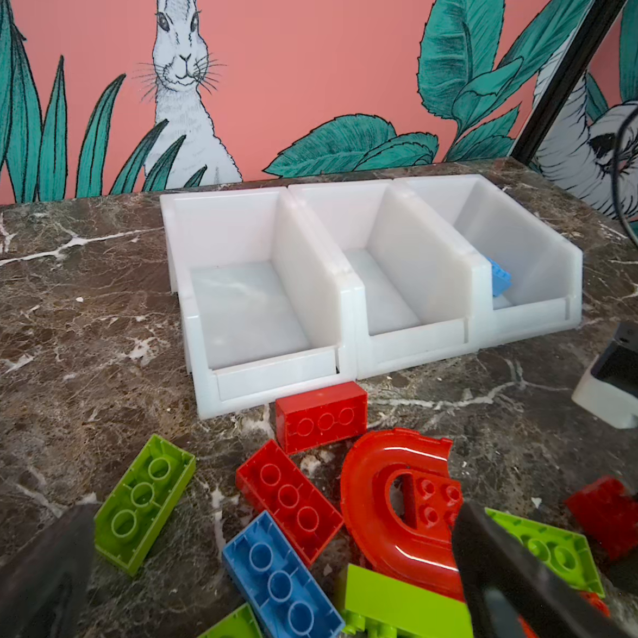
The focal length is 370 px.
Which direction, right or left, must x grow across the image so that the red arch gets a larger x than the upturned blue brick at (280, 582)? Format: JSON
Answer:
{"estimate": "right"}
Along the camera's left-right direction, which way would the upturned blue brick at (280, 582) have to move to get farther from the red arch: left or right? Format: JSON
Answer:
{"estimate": "left"}
